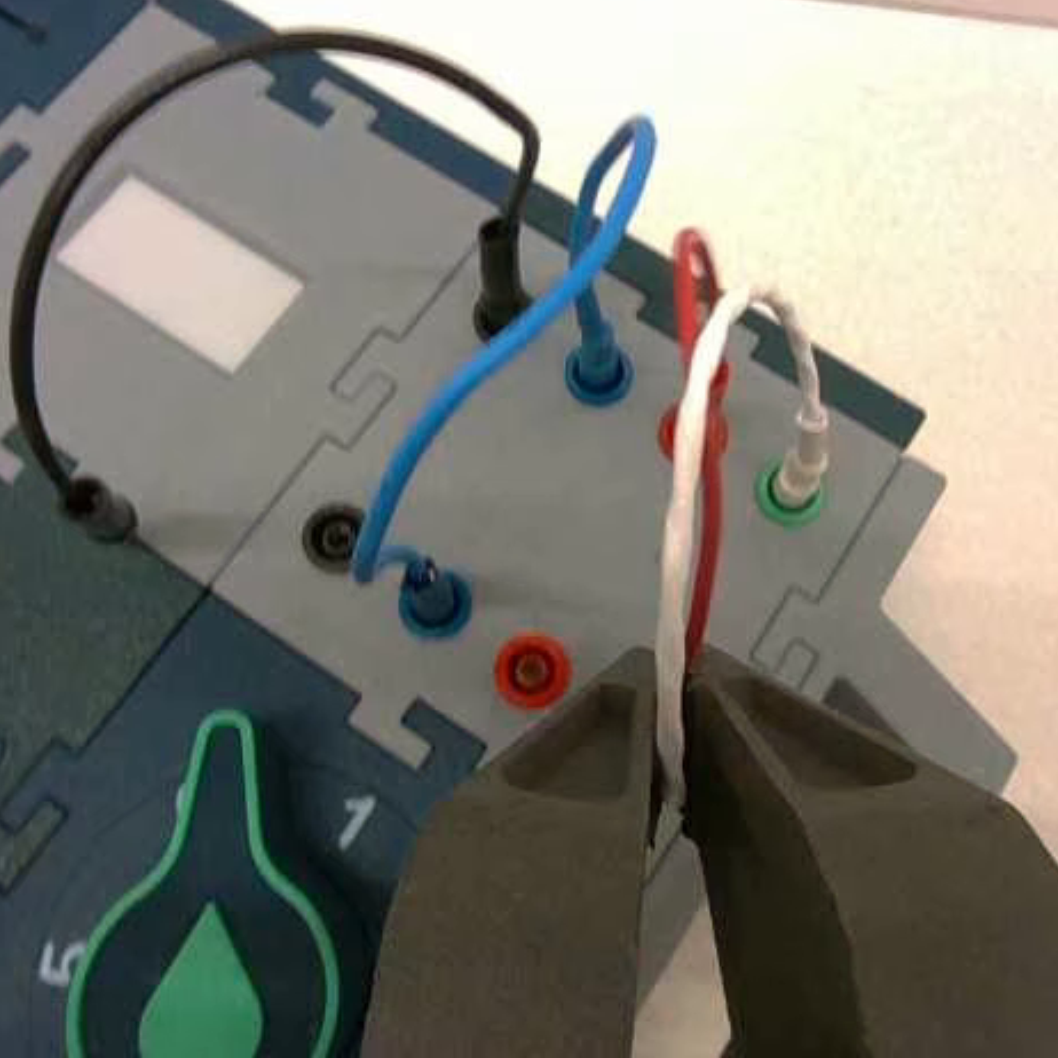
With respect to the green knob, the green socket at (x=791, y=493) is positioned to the right in the frame.
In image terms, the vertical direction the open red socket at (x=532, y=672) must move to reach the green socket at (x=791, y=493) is up.
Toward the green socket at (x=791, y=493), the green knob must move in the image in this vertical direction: up.
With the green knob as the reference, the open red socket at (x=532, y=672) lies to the right in the picture.
